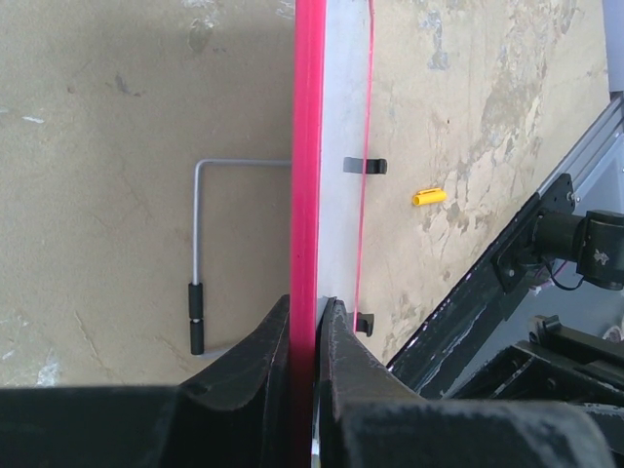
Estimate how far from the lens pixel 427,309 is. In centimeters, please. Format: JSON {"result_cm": 48.9}
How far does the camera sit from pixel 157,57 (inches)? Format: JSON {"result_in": 10.8}
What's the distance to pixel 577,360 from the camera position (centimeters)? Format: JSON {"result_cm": 22.2}
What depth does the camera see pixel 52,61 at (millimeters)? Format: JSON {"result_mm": 245}
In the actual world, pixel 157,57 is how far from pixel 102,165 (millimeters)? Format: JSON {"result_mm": 78}
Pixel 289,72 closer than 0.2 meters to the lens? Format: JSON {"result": false}
